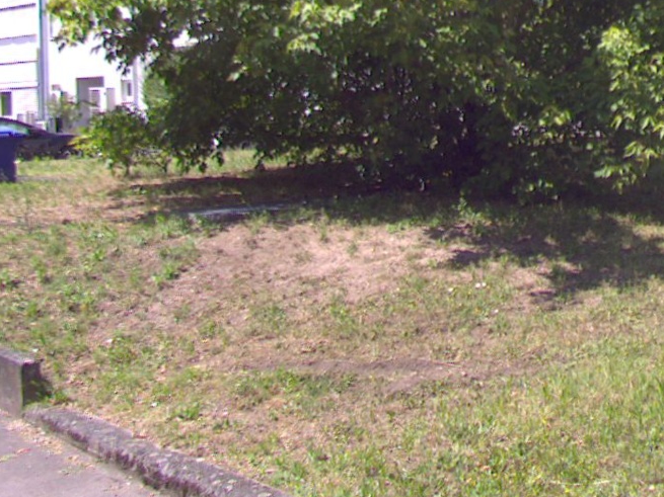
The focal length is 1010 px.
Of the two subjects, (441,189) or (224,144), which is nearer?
(441,189)

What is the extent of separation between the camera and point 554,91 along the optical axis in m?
8.05

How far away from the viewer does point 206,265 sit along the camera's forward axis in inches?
270

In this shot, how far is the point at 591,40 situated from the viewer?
9.16 meters

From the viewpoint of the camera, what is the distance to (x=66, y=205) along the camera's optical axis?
915 cm

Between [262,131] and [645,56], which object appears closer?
[645,56]

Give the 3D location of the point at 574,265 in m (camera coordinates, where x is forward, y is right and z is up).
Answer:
(6.39, 1.54, -0.12)

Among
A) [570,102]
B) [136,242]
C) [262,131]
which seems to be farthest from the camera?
[262,131]

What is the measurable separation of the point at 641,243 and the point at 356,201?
98.4 inches

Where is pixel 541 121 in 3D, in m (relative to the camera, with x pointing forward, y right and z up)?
(7.71, 1.62, 0.94)

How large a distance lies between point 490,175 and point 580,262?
81.9 inches

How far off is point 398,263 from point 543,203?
173 cm

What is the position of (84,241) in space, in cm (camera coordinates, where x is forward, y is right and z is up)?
(742, -160, 7)

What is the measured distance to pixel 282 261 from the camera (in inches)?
272

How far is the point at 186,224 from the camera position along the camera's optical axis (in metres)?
7.61

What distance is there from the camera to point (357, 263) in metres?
6.68

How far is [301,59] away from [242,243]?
5.70ft

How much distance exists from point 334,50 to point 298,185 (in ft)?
7.58

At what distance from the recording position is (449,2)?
706cm

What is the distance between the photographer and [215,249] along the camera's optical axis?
7.09 meters

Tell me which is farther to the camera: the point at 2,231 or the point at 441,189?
the point at 441,189

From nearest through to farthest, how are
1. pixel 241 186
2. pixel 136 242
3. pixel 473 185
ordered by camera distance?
1. pixel 136 242
2. pixel 473 185
3. pixel 241 186

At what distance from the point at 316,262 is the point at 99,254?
1.43 metres
